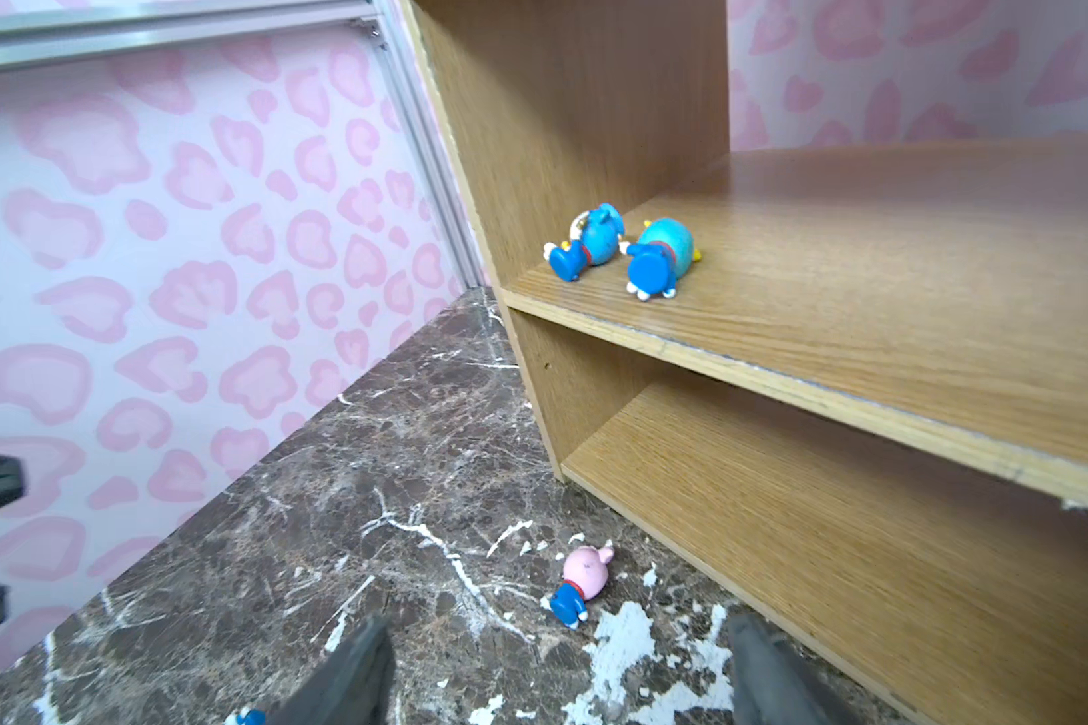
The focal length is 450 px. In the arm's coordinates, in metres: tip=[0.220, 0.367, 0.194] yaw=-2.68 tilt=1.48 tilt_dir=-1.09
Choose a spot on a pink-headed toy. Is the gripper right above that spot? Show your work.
Pink-headed toy: at (581, 579)
Going straight down, the gripper lands: below the picture
Error right in the picture: about -0.028 m
Error up in the picture: about 0.127 m
Picture right, in the arm's axes = (cos(yaw), sin(yaw)) = (cos(-2.68), sin(-2.68)) = (-0.895, -0.445)
Picture up, in the arm's axes = (-sin(yaw), cos(yaw)) = (0.445, -0.895)
Move = error right * picture right + error up * picture up = -0.028 * (-0.895, -0.445) + 0.127 * (0.445, -0.895) = (0.082, -0.101) m
Target = tip + move = (0.220, 0.367) + (0.082, -0.101) = (0.302, 0.266) m
Distance to move = sqrt(0.082^2 + (-0.101)^2) = 0.130 m
Lined up (within 0.02 m)? 0.130 >= 0.02, so no
